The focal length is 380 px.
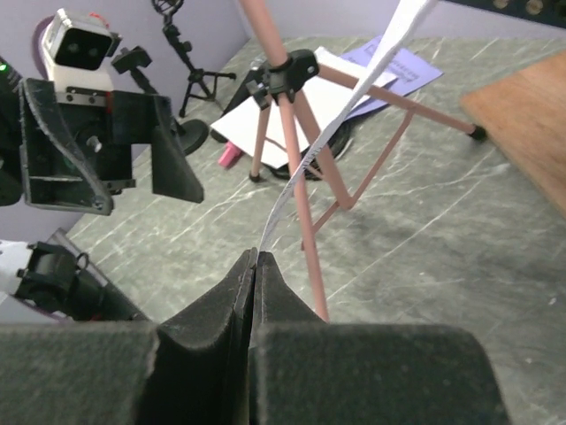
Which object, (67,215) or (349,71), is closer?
(349,71)

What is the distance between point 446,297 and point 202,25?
874mm

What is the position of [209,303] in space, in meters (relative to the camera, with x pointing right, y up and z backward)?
(-0.017, -0.021, -0.090)

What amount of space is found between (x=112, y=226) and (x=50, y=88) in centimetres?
53.6

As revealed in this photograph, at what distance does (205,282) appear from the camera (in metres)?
0.594

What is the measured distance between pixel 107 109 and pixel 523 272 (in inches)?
18.08

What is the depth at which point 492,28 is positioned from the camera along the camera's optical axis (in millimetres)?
651

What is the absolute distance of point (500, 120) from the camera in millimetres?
535

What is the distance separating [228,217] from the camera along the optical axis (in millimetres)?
660

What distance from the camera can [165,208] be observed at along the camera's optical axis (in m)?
0.748

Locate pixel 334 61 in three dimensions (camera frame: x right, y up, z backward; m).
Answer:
(0.106, 0.310, -0.788)

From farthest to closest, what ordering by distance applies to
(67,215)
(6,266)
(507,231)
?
(67,215) > (6,266) > (507,231)

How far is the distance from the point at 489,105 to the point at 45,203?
571mm

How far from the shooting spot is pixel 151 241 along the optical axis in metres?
0.705

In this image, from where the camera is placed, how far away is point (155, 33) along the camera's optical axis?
0.884 m

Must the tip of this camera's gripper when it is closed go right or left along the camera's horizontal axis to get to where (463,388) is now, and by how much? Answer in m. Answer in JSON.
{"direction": "right", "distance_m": 0.024}

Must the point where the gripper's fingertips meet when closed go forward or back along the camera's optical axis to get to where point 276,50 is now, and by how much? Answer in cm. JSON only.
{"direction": "forward", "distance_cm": 19.8}

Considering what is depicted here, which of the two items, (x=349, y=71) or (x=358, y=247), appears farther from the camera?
(x=349, y=71)

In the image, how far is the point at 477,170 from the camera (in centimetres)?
51.9

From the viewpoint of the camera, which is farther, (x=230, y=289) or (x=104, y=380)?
(x=230, y=289)

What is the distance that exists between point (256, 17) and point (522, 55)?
0.496 meters

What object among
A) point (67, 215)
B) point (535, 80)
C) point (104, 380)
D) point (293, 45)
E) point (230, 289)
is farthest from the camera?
point (293, 45)

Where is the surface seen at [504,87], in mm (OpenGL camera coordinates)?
(325, 184, -568)

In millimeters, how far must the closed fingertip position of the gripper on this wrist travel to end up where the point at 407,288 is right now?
358

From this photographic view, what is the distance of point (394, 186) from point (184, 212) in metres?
0.384

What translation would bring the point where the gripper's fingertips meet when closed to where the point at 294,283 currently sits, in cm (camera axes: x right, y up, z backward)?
(2.5, -8.0, -38.1)

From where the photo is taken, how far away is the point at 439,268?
46.0 cm
